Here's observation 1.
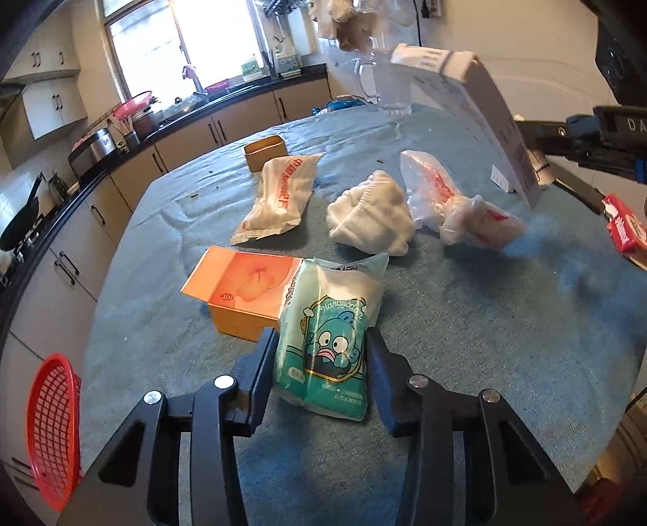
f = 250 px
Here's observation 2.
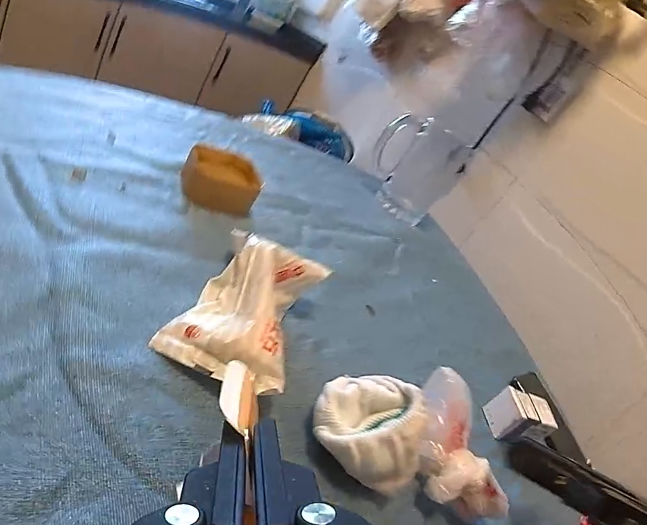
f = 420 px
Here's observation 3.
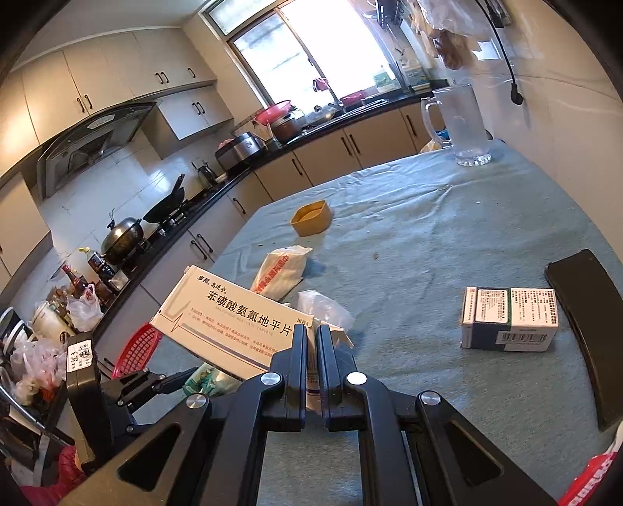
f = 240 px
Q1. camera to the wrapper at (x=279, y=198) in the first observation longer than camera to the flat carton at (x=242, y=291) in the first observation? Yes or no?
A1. Yes

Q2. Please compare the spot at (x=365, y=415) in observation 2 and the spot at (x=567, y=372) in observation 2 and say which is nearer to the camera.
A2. spot at (x=365, y=415) in observation 2

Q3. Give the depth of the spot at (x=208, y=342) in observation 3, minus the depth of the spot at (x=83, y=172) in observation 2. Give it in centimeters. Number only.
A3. -16

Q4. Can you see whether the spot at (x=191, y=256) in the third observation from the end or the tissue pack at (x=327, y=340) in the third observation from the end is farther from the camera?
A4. spot at (x=191, y=256) in the third observation from the end

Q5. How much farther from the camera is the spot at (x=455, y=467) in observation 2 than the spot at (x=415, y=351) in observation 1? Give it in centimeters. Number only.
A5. 9

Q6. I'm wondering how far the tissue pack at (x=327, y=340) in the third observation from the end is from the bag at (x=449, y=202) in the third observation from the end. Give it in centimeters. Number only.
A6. 13

